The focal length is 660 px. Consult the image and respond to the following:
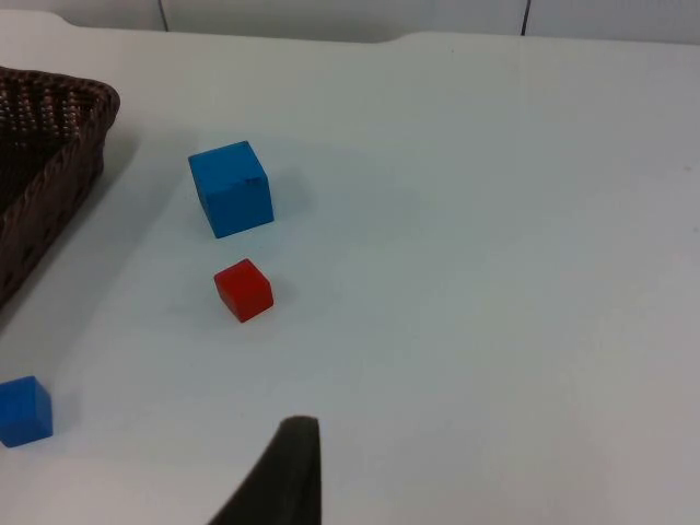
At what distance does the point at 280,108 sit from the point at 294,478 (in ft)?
1.929

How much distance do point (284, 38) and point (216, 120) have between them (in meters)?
0.154

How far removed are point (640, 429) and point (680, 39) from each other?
1.575ft

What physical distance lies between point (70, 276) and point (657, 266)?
0.442 meters

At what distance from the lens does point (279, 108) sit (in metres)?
0.644

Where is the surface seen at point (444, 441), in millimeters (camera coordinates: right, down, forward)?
(59, 99, 414)

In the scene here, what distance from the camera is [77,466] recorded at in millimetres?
409

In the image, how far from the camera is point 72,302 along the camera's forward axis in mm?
493

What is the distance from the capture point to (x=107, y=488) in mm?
400

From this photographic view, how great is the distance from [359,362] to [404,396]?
0.040m

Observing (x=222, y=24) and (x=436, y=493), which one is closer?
(x=436, y=493)

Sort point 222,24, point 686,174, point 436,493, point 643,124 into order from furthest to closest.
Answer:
point 222,24
point 643,124
point 686,174
point 436,493

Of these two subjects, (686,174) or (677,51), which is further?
(677,51)

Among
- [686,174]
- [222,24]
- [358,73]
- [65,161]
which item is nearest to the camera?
[65,161]

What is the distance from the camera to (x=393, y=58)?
0.695 m

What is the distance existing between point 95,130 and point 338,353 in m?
0.255

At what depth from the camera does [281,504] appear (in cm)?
8.5

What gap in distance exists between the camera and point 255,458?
1.345 ft

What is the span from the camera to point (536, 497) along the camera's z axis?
38.9cm

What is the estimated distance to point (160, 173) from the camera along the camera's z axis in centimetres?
58.5

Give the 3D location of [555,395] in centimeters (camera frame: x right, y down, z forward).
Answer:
(13.3, 7.4, 43.3)

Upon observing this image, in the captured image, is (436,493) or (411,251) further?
(411,251)

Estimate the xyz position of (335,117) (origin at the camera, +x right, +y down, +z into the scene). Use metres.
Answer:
(-0.013, -0.156, 0.633)
